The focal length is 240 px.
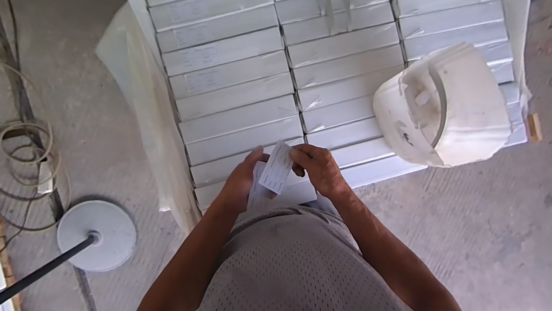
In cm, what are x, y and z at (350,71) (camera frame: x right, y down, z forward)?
(20.4, -22.7, 65.4)

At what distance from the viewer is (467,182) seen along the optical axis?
5.330 ft

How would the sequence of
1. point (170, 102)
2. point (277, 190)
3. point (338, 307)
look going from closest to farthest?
point (338, 307) → point (277, 190) → point (170, 102)

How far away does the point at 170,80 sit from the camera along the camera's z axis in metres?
0.624

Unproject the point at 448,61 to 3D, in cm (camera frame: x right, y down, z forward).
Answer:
(41.7, -22.7, 58.1)

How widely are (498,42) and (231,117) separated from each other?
0.789 meters

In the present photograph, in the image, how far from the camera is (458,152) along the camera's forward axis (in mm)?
579

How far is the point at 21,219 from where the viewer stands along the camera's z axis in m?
1.351

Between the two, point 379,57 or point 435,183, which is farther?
point 435,183

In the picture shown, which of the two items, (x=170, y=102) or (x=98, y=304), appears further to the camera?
(x=98, y=304)

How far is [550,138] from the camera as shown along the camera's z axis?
5.509 ft

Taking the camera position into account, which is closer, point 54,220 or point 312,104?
point 312,104

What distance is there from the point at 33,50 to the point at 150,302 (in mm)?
1654

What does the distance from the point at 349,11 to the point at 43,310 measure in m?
2.173

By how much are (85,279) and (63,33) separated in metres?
1.436

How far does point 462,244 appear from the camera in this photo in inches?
65.83

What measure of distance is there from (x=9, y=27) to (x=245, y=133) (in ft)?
5.333

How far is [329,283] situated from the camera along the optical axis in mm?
282

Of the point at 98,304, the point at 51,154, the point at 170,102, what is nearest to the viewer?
the point at 170,102

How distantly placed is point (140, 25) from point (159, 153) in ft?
1.118

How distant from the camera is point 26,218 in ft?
4.400

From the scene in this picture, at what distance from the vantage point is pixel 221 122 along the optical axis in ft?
2.104

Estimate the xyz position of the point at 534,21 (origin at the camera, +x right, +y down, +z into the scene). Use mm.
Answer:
(1734, -895, 1615)
